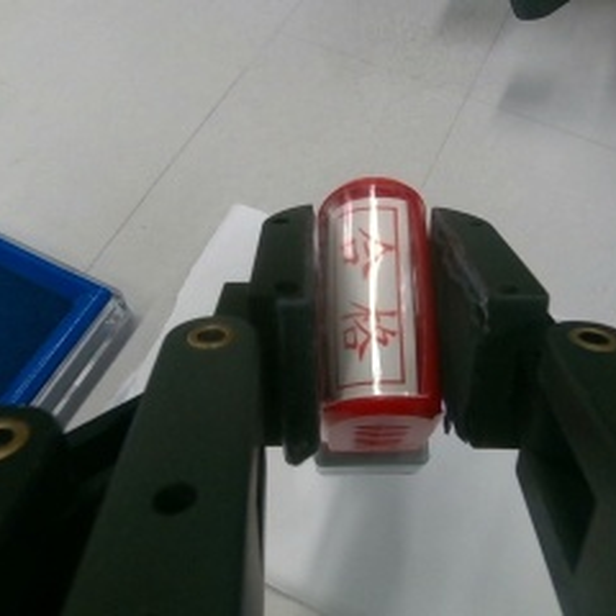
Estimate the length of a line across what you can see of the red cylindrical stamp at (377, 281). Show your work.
Physical size ≈ 5.4 cm
Edges: (375, 178), (382, 452)
Size in the image = sqrt((382 - 375)^2 + (452 - 178)^2) = 274 px
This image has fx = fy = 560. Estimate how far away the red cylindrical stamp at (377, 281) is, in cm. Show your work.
Depth = focal length * physical size / size in the image = 560 * 5.4 / 274 = 11.0 cm
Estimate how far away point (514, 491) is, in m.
0.163
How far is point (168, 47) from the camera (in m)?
0.247
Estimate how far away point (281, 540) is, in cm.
15.3
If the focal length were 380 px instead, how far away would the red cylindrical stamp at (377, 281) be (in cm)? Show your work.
Depth = focal length * physical size / size in the image = 380 * 5.4 / 274 = 7.5 cm
